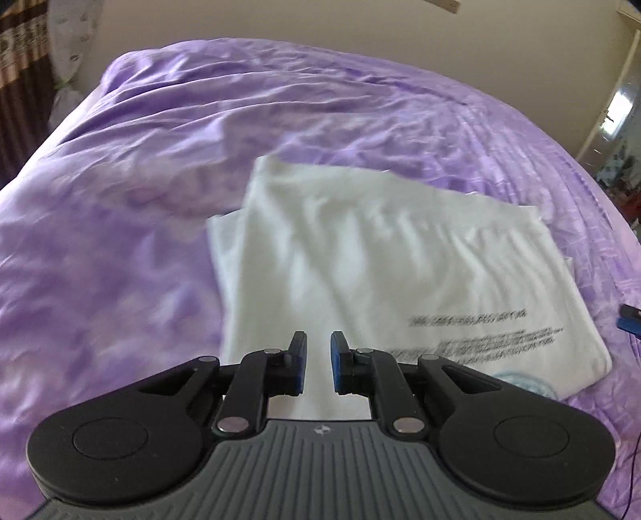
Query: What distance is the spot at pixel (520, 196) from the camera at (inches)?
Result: Maybe 18.4 inches.
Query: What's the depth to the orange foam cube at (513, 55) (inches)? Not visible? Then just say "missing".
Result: missing
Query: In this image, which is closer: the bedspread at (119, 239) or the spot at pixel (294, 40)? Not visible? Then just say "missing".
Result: It's the bedspread at (119, 239).
